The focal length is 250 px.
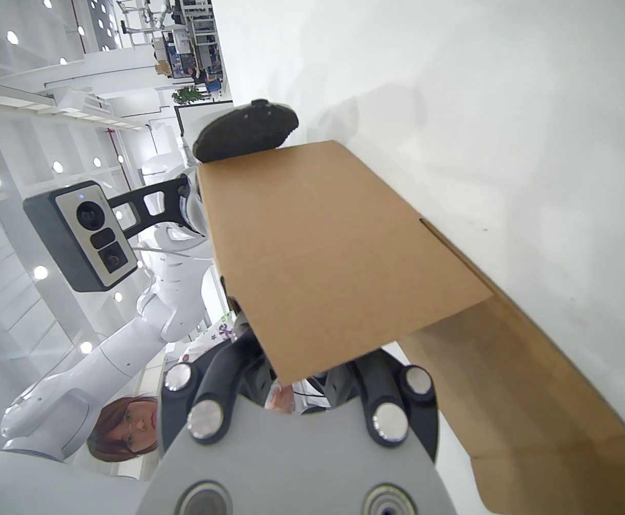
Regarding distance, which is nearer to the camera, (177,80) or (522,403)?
(522,403)

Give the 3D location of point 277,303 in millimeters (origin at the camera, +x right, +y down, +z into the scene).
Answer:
(-11, 14, 74)

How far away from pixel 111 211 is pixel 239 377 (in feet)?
0.507

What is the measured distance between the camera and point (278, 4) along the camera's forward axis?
158 millimetres

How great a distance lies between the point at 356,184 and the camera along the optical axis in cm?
11.0

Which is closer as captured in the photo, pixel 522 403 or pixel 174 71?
pixel 522 403

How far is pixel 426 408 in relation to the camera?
0.063 m

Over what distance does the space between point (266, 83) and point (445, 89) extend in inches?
9.21

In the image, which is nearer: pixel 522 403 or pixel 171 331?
pixel 522 403

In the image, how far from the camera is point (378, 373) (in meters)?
0.067

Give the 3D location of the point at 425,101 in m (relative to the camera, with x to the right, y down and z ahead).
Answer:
(0.037, -0.051, 0.075)

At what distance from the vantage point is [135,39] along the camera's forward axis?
422.5 cm

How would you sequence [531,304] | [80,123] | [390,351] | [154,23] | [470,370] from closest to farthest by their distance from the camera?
[531,304]
[470,370]
[390,351]
[154,23]
[80,123]

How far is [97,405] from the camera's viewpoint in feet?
1.371

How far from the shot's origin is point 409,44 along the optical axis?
0.073 metres

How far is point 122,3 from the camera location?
3845 millimetres

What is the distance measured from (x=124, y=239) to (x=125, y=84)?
643.4cm

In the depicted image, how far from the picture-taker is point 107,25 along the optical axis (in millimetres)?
4286

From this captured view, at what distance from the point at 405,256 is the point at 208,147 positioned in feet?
0.342

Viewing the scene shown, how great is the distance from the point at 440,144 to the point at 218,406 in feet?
0.320

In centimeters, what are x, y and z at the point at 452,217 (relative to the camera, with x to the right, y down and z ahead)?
(4.7, -1.3, 8.0)

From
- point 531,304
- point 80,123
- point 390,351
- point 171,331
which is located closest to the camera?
point 531,304

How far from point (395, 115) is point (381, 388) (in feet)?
0.309
